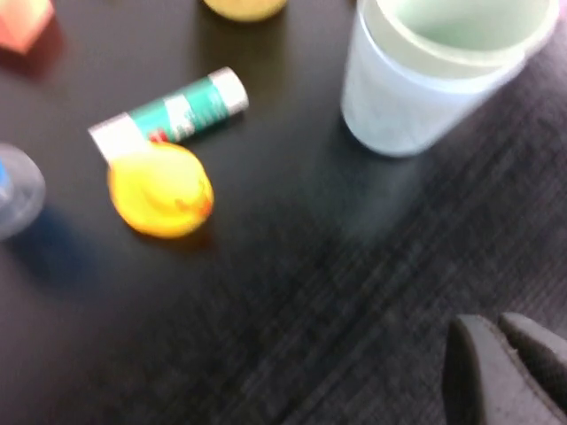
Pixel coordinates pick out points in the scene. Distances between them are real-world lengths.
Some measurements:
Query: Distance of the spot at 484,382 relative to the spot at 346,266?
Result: around 7.4 inches
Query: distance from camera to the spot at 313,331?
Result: around 10.2 inches
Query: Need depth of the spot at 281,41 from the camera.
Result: around 13.2 inches
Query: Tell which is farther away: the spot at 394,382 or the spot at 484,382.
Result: the spot at 394,382
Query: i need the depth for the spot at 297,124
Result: around 12.2 inches
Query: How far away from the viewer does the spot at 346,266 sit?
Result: around 10.9 inches
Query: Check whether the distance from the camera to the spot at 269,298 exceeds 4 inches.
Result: yep
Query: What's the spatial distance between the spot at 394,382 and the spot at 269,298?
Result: around 2.8 inches
